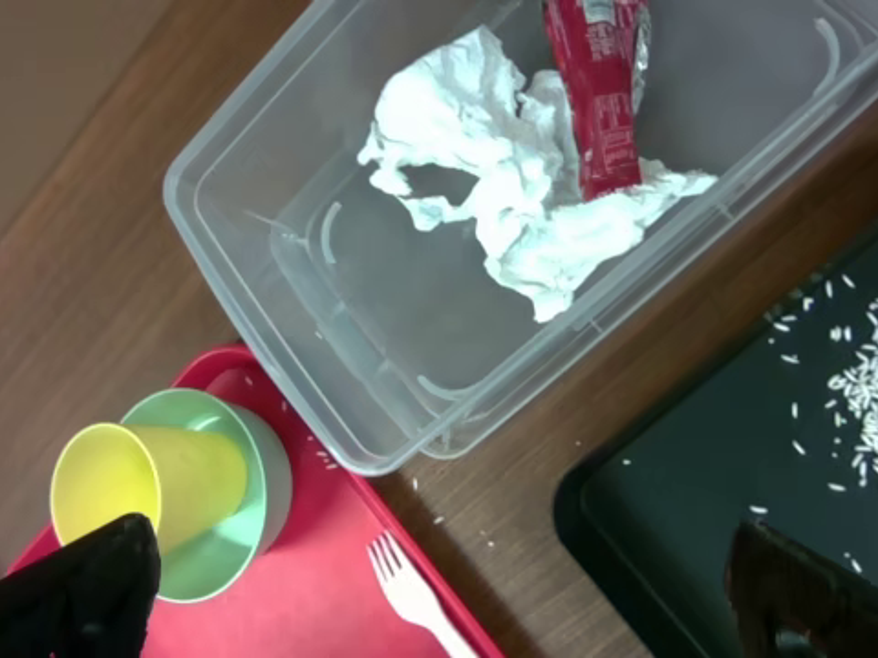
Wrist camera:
Is it a move to the right to line the TCP up with the red wrapper?

Yes

which direction should the robot hand go, and how much, to face the white tissue straight on

Just 0.8 centimeters to the right and 4.4 centimeters up.

left or right of the gripper, the black tray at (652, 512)?

Right, no doubt.

